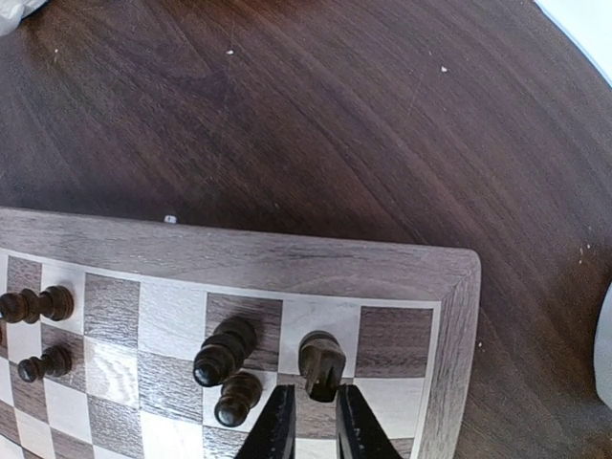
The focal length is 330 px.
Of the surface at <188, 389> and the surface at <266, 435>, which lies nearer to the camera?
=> The surface at <266, 435> is the nearer one.
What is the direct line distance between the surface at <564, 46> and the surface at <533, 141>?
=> Estimated: 4.3 in.
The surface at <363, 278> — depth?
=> The depth is 4.9 in.
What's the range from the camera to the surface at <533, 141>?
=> Its depth is about 6.3 in.
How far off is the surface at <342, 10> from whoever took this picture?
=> 6.6 in or so.
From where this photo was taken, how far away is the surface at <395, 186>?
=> That's 6.1 in.
